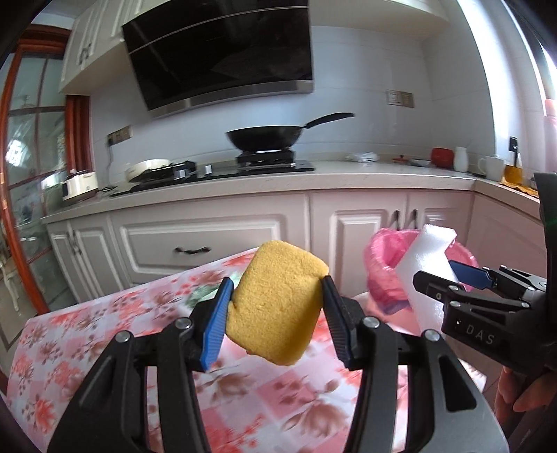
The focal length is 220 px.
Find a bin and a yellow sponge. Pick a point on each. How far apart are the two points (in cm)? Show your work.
Bin: at (383, 265), depth ≈ 33.4 cm
Yellow sponge: at (275, 303), depth ≈ 10.8 cm
Difference in the image plane ≈ 18.5 cm
Depth difference = 33.4 − 10.8 = 22.6 cm
Total distance = √(difference in the image plane² + depth difference²) = √(18.5² + 22.6²) = 29.2 cm
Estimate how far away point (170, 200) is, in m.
0.562
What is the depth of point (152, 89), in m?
0.795
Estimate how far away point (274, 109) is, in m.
0.970
